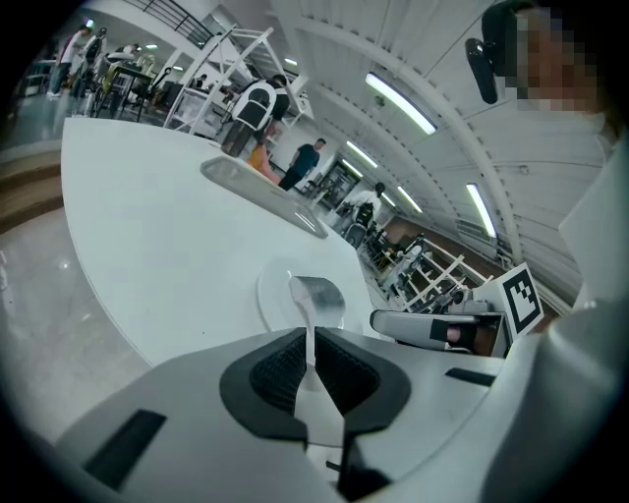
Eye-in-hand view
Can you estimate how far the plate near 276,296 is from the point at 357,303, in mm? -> 178 mm.
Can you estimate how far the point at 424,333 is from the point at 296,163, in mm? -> 3610 mm.
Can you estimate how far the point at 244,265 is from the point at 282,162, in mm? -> 6421 mm.
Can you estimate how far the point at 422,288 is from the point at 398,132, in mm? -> 3903 mm.
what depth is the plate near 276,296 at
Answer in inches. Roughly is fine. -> 6 in.
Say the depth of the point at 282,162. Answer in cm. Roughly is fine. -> 530 cm.
